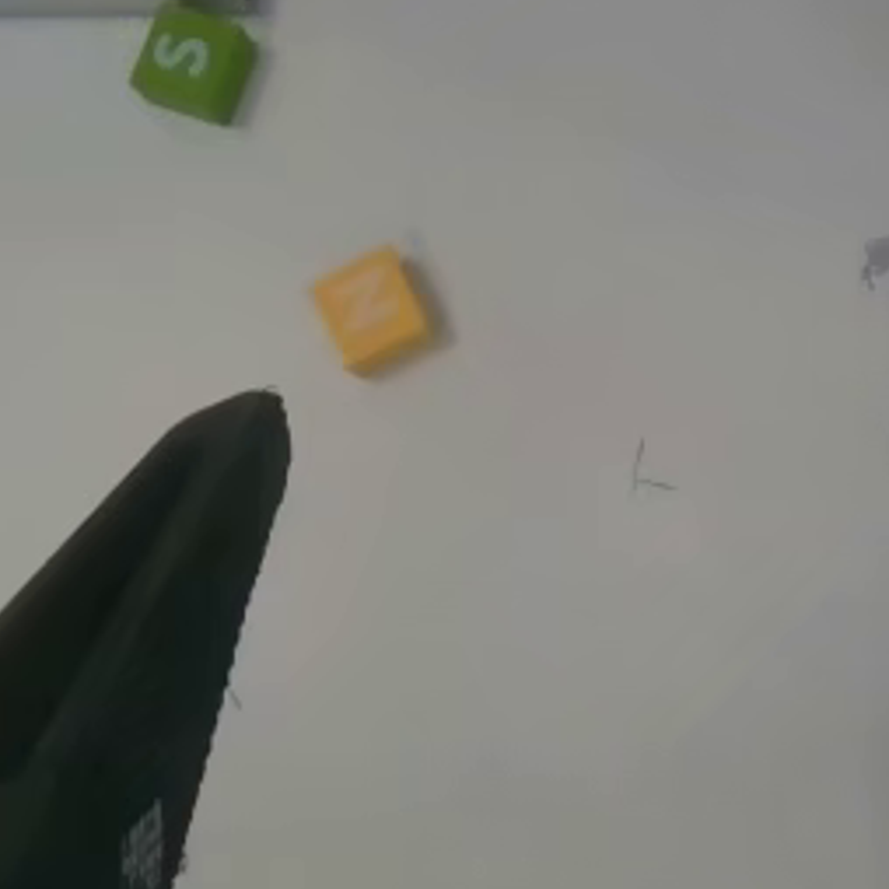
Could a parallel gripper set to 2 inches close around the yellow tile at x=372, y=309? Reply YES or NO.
YES.
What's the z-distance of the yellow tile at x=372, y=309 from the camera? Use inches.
13.8
